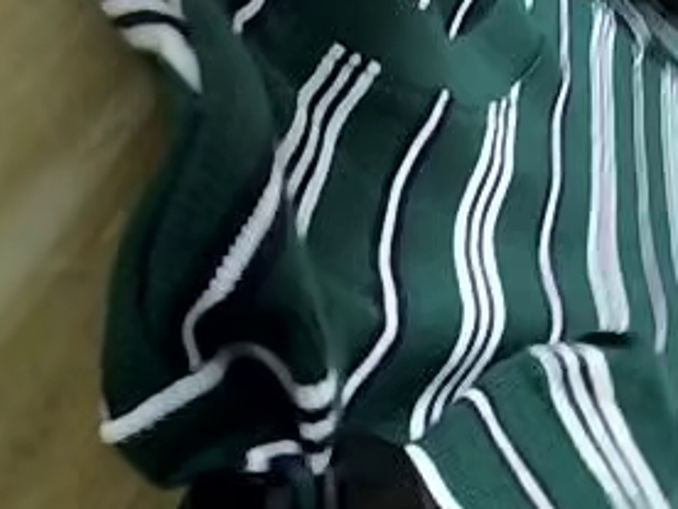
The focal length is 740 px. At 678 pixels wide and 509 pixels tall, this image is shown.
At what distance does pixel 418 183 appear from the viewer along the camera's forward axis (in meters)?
0.151

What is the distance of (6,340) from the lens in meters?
0.095

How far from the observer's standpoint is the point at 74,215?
0.358 feet

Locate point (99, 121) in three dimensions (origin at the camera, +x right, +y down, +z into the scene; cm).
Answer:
(-3.8, -2.1, 12.3)

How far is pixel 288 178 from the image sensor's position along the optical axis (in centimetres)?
13.1

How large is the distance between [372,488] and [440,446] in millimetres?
48

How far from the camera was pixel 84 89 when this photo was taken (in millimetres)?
124

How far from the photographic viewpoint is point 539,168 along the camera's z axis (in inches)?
7.26

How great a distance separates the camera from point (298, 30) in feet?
0.499

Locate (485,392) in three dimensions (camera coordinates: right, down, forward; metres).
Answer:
(0.026, 0.025, 0.133)

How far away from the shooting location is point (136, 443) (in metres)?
0.090

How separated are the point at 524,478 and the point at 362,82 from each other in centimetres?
8.2

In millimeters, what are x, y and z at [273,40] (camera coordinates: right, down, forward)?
(-12, -39, 148)

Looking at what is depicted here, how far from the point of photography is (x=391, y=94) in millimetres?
158
